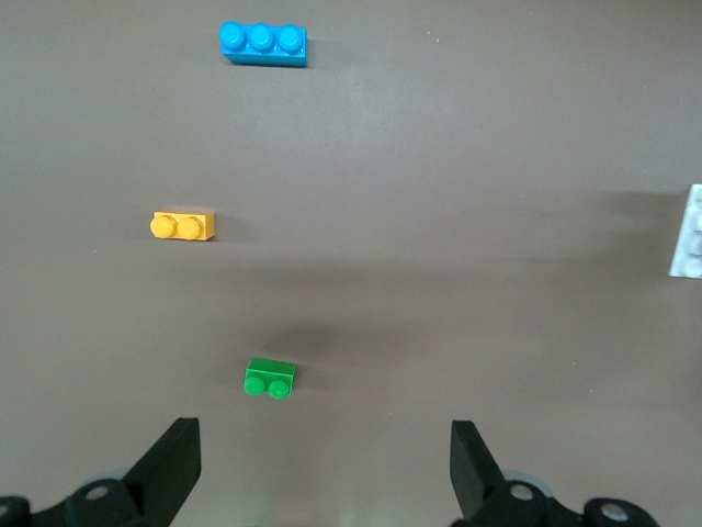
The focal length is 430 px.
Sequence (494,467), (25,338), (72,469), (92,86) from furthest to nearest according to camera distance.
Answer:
(72,469) → (25,338) → (92,86) → (494,467)

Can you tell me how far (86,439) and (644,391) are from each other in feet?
2.713

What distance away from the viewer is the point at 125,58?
0.508 meters

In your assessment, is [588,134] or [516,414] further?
[516,414]

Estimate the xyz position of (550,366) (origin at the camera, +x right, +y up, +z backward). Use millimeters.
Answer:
(284, -142, -614)

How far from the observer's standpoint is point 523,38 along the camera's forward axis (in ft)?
1.698

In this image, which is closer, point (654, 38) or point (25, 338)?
point (654, 38)

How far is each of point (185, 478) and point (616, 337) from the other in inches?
25.20

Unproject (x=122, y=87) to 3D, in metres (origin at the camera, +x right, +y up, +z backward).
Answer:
(-0.283, 0.221, -0.514)

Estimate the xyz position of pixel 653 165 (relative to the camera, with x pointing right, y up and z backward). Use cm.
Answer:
(39.4, 13.6, -55.6)

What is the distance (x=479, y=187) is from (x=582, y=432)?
0.408 m

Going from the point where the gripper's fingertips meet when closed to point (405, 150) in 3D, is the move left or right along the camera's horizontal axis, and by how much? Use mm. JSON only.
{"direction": "right", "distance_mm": 75}

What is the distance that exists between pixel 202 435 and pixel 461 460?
0.579 m

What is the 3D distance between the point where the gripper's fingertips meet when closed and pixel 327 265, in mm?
413

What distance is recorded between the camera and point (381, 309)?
58.7cm

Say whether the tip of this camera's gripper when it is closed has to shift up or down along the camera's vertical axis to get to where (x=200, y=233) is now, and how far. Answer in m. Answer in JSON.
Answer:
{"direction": "up", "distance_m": 0.104}

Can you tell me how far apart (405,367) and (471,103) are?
14.30 inches

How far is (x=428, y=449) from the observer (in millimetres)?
638

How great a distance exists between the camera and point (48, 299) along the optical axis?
0.568 m

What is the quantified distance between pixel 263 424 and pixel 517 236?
44.6cm

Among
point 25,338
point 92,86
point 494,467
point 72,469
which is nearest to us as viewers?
point 494,467

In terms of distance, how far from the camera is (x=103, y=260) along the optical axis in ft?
1.836

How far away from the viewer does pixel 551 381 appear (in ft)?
2.032

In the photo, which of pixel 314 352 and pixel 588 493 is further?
pixel 588 493

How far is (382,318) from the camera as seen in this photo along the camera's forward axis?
59.0 centimetres

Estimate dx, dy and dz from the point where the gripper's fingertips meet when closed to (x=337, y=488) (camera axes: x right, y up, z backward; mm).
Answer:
(-16, -274, -483)

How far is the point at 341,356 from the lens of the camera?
0.600 meters
